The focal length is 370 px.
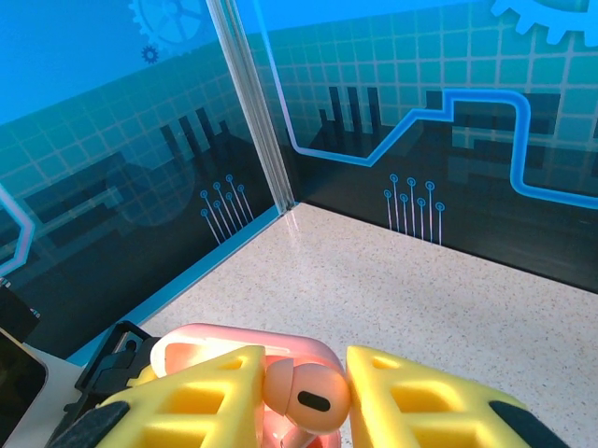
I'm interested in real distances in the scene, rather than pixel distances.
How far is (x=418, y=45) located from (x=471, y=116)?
0.420 feet

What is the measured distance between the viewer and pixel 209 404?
7.2 centimetres

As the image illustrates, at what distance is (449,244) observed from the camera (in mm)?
684

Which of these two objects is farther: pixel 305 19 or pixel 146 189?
pixel 146 189

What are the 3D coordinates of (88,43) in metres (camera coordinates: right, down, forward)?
(-0.353, -0.307, 0.602)

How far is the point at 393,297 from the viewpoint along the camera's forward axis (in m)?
0.622

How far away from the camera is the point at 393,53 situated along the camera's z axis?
1.828 ft

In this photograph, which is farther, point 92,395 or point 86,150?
point 86,150

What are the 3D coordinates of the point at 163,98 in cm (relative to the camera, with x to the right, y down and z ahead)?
(-26.6, -25.3, 71.0)

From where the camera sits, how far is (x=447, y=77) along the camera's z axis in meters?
0.519

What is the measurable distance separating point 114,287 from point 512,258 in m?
0.746

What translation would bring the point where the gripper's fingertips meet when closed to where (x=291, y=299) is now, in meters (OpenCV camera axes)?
(-0.019, 0.098, 0.585)

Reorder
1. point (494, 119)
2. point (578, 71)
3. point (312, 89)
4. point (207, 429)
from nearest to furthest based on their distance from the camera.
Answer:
point (207, 429) < point (578, 71) < point (494, 119) < point (312, 89)

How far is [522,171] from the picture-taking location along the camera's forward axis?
1.696ft

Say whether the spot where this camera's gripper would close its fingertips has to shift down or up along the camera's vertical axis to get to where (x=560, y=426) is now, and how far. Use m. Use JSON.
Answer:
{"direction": "down", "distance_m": 0.192}

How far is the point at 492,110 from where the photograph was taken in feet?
1.641

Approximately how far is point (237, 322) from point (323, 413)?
1.988 ft

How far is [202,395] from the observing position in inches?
2.79

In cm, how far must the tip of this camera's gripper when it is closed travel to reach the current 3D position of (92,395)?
10.8

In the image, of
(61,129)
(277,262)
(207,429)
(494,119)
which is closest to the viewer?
(207,429)

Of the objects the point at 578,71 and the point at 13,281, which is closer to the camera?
the point at 578,71

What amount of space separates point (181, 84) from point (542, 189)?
0.659m

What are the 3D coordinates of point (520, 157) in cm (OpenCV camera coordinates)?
(30.9, -9.9, 50.8)

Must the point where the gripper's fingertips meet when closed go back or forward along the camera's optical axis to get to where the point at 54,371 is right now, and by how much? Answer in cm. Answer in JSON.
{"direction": "forward", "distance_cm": 5.6}

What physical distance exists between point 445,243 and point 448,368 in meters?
0.261

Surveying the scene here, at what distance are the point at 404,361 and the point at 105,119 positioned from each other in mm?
716

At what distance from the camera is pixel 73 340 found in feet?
2.321
